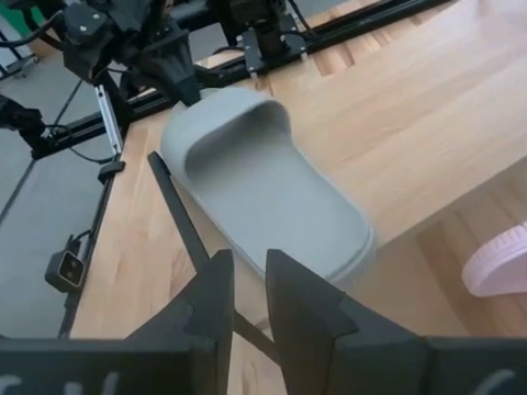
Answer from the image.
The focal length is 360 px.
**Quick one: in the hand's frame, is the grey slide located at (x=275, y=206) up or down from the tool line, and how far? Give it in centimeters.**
3.5 cm down.

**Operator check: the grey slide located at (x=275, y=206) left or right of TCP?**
Right.

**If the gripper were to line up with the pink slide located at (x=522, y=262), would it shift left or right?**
Right.

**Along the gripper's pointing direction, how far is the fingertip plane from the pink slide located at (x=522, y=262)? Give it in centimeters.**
12.3 cm.

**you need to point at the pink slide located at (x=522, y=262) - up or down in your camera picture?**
Down.

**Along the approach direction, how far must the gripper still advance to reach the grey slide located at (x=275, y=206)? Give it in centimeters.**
13.1 cm.

